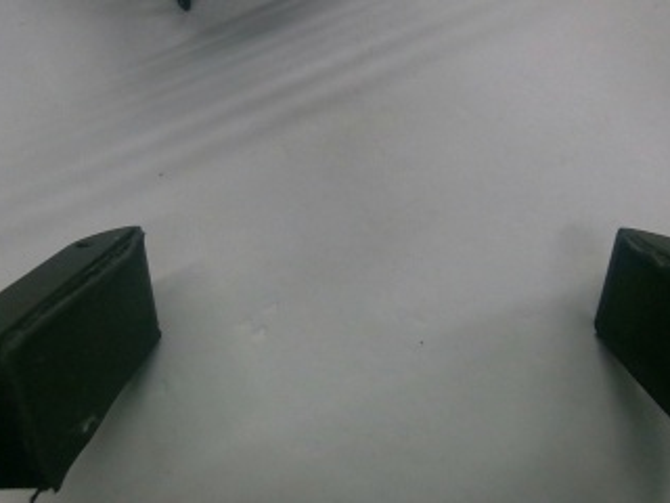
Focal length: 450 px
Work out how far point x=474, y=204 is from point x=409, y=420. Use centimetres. Estimated: 5.1 cm.
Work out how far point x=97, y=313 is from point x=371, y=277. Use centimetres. Estimated: 5.4 cm.
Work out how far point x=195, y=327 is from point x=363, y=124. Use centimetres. Estimated: 6.3 cm.
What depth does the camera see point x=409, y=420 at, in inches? It's 3.5 in away.
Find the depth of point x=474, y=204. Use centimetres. Estimated at 10.6 cm.
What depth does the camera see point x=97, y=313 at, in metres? I'd say 0.066 m.
